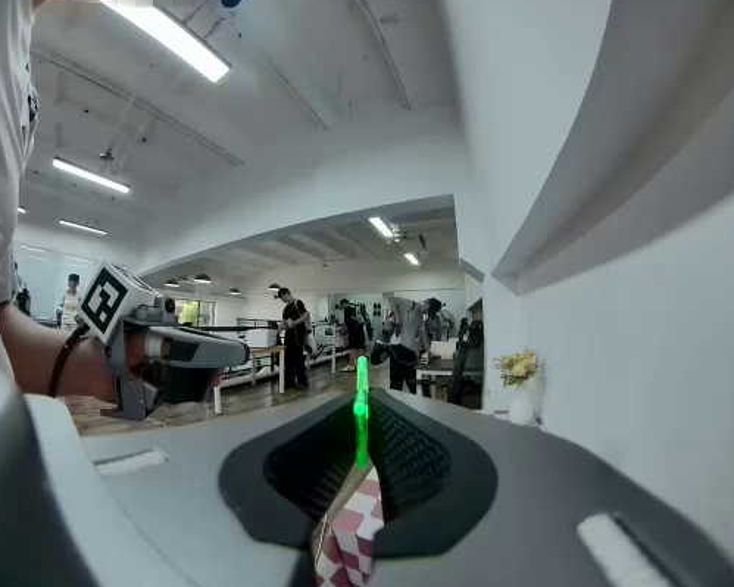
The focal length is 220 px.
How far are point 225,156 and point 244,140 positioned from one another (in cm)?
42.1

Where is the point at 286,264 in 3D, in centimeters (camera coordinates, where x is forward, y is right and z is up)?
(549.6, -207.7, 74.7)

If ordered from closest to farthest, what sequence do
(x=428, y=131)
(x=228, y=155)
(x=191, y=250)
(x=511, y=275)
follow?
(x=511, y=275) → (x=428, y=131) → (x=228, y=155) → (x=191, y=250)

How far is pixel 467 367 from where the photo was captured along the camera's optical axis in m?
1.927

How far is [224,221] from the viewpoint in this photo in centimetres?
273.5

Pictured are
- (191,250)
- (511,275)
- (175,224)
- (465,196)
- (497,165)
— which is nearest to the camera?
(497,165)

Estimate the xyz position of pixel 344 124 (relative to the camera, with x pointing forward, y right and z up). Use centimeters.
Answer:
(204.0, -24.5, 182.6)

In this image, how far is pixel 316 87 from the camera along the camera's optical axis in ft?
5.319

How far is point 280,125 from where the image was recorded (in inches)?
87.31

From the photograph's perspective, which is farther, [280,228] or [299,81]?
[280,228]

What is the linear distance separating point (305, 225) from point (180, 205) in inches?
139.55

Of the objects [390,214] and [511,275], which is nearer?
[511,275]

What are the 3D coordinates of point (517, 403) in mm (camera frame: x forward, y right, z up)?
(770, 619, -464)

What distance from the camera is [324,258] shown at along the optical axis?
17.447ft

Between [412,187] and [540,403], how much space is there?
167.9cm

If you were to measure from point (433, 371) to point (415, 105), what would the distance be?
100.15 inches

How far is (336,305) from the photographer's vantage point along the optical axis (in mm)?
5210

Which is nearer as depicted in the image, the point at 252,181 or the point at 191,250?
the point at 252,181

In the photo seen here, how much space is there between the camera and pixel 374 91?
1.772 m

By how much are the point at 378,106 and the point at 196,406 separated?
163.42 inches

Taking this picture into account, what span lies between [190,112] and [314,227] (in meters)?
2.098

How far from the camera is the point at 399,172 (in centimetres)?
174.5

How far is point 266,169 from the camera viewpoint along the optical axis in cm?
247.9
